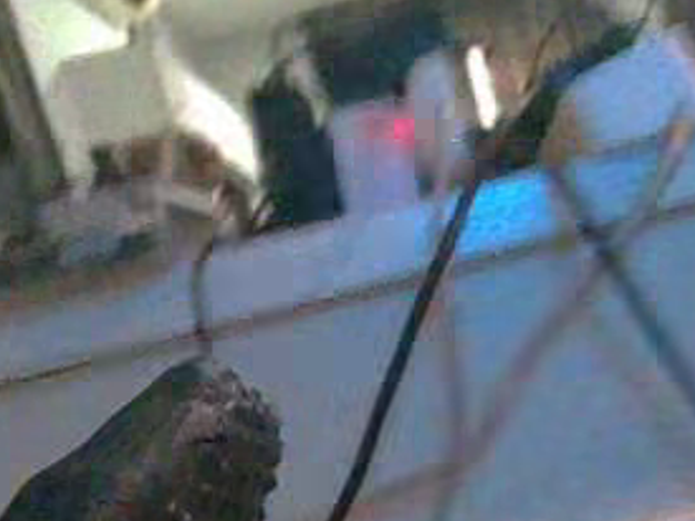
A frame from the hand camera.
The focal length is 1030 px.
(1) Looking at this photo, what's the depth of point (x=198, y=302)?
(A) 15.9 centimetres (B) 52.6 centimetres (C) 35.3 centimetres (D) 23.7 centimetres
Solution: B
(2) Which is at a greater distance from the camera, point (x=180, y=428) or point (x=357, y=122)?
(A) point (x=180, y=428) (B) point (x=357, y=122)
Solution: B
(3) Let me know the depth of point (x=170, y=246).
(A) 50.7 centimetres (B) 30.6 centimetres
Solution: A
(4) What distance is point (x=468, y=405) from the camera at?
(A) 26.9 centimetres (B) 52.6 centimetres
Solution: B
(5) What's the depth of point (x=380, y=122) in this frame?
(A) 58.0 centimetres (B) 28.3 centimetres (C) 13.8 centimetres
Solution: A
